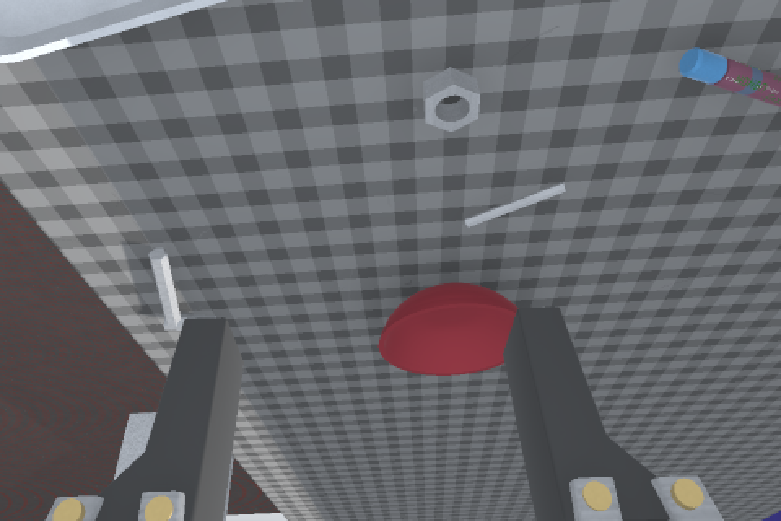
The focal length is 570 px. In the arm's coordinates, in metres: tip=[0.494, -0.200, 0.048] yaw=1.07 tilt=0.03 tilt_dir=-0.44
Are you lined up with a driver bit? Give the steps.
Driver bit: at (516, 204)
Spot straight below the gripper: (363, 54)
Gap right in the picture ≈ 0.067 m
Gap up in the picture ≈ -0.079 m
Picture right, in the arm's axes = (cos(yaw), sin(yaw)) = (cos(1.07), sin(1.07)) = (0.480, 0.877)
Picture up, in the arm's axes = (-sin(yaw), cos(yaw)) = (-0.877, 0.480)
Move = gap right × picture right + gap up × picture up = 0.067 × (0.480, 0.877) + (-0.079) × (-0.877, 0.480) = (0.101, 0.021) m
New position = tip + move = (0.494, -0.200) + (0.101, 0.021) = (0.595, -0.179) m
Distance to move = √(0.101² + 0.021²) = 0.103 m
Lined up (within 0.02 m)? 0.103 ≥ 0.02, so no
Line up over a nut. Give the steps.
Nut: at (456, 109)
Spot straight below the gripper: (363, 54)
Gap right in the picture ≈ 0.034 m
Gap up in the picture ≈ -0.022 m
Picture right, in the arm's axes = (cos(yaw), sin(yaw)) = (cos(1.07), sin(1.07)) = (0.480, 0.877)
Picture up, in the arm's axes = (-sin(yaw), cos(yaw)) = (-0.877, 0.480)
Move = gap right × picture right + gap up × picture up = 0.034 × (0.480, 0.877) + (-0.022) × (-0.877, 0.480) = (0.036, 0.019) m
New position = tip + move = (0.494, -0.200) + (0.036, 0.019) = (0.530, -0.181) m
Distance to move = √(0.036² + 0.019²) = 0.041 m
Already lined up (within 0.02 m)? 0.041 ≥ 0.02, so no
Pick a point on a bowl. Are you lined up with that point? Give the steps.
Bowl: at (448, 331)
Spot straight below the gripper: (363, 54)
Gap right in the picture ≈ 0.046 m
Gap up in the picture ≈ -0.192 m
Picture right, in the arm's axes = (cos(yaw), sin(yaw)) = (cos(1.07), sin(1.07)) = (0.480, 0.877)
Picture up, in the arm's axes = (-sin(yaw), cos(yaw)) = (-0.877, 0.480)
Move = gap right × picture right + gap up × picture up = 0.046 × (0.480, 0.877) + (-0.192) × (-0.877, 0.480) = (0.190, -0.052) m
New position = tip + move = (0.494, -0.200) + (0.190, -0.052) = (0.684, -0.252) m
Distance to move = √(0.190² + (-0.052)²) = 0.197 m
Lined up (within 0.02 m)? 0.197 ≥ 0.02, so no
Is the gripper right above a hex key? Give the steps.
Hex key: at (168, 292)
Spot straight below the gripper: (363, 54)
Gap right in the picture ≈ -0.106 m
Gap up in the picture ≈ -0.136 m
Picture right, in the arm's axes = (cos(yaw), sin(yaw)) = (cos(1.07), sin(1.07)) = (0.480, 0.877)
Picture up, in the arm's axes = (-sin(yaw), cos(yaw)) = (-0.877, 0.480)
Move = gap right × picture right + gap up × picture up = -0.106 × (0.480, 0.877) + (-0.136) × (-0.877, 0.480) = (0.068, -0.158) m
New position = tip + move = (0.494, -0.200) + (0.068, -0.158) = (0.562, -0.358) m
Distance to move = √(0.068² + (-0.158)²) = 0.172 m
Lined up (within 0.02 m)? 0.172 ≥ 0.02, so no
